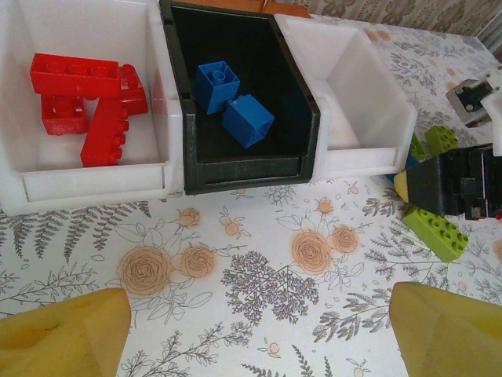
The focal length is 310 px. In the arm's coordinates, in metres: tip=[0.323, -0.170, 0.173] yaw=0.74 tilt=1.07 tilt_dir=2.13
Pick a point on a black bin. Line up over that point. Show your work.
Black bin: at (202, 34)
Where the gripper would land: (193, 353)
Error right in the picture ~ -0.029 m, after correcting for the viewing angle (in raw pixels, the point is right of the landing spot)
Error up in the picture ~ 0.289 m
Picture right, in the arm's axes = (cos(yaw), sin(yaw)) = (cos(0.74), sin(0.74)) = (0.738, 0.674)
Picture up, in the arm's axes = (-sin(yaw), cos(yaw)) = (-0.674, 0.738)
Move = error right * picture right + error up * picture up = -0.029 * (0.738, 0.674) + 0.289 * (-0.674, 0.738) = (-0.216, 0.194) m
Goal = tip + move = (0.323, -0.170) + (-0.216, 0.194) = (0.107, 0.024) m
Length of the move = sqrt((-0.216)**2 + 0.194**2) = 0.290 m
Already lined up (within 0.02 m)? 0.290 >= 0.02, so no
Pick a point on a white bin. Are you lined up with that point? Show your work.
White bin: at (44, 177)
Where the gripper would land: (193, 353)
Error right in the picture ~ -0.118 m
Error up in the picture ~ 0.098 m
Picture right, in the arm's axes = (cos(yaw), sin(yaw)) = (cos(0.74), sin(0.74)) = (0.738, 0.674)
Picture up, in the arm's axes = (-sin(yaw), cos(yaw)) = (-0.674, 0.738)
Move = error right * picture right + error up * picture up = -0.118 * (0.738, 0.674) + 0.098 * (-0.674, 0.738) = (-0.153, -0.007) m
Goal = tip + move = (0.323, -0.170) + (-0.153, -0.007) = (0.170, -0.177) m
Length of the move = sqrt((-0.153)**2 + (-0.007)**2) = 0.153 m
Lined up (within 0.02 m)? 0.153 >= 0.02, so no
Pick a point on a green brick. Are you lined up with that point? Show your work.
Green brick: at (441, 236)
Where the gripper would land: (193, 353)
Error right in the picture ~ 0.242 m
Error up in the picture ~ 0.109 m
Picture right, in the arm's axes = (cos(yaw), sin(yaw)) = (cos(0.74), sin(0.74)) = (0.738, 0.674)
Picture up, in the arm's axes = (-sin(yaw), cos(yaw)) = (-0.674, 0.738)
Move = error right * picture right + error up * picture up = 0.242 * (0.738, 0.674) + 0.109 * (-0.674, 0.738) = (0.105, 0.244) m
Goal = tip + move = (0.323, -0.170) + (0.105, 0.244) = (0.428, 0.074) m
Length of the move = sqrt(0.105**2 + 0.244**2) = 0.266 m
Lined up (within 0.02 m)? 0.266 >= 0.02, so no
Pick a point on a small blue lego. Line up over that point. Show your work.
Small blue lego: at (248, 121)
Where the gripper would land: (193, 353)
Error right in the picture ~ 0.027 m
Error up in the picture ~ 0.197 m
Picture right, in the arm's axes = (cos(yaw), sin(yaw)) = (cos(0.74), sin(0.74)) = (0.738, 0.674)
Picture up, in the arm's axes = (-sin(yaw), cos(yaw)) = (-0.674, 0.738)
Move = error right * picture right + error up * picture up = 0.027 * (0.738, 0.674) + 0.197 * (-0.674, 0.738) = (-0.113, 0.164) m
Goal = tip + move = (0.323, -0.170) + (-0.113, 0.164) = (0.210, -0.006) m
Length of the move = sqrt((-0.113)**2 + 0.164**2) = 0.199 m
Already lined up (within 0.02 m)? 0.199 >= 0.02, so no
